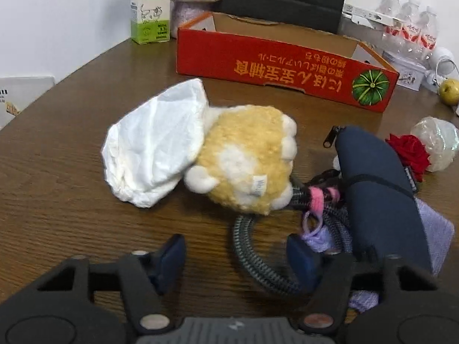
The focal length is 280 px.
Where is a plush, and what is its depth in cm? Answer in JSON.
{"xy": [243, 164], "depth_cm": 14.1}
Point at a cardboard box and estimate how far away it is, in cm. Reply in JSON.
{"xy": [220, 46], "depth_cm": 35.5}
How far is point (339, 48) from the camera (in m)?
0.532
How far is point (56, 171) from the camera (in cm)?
20.4
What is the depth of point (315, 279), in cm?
10.2
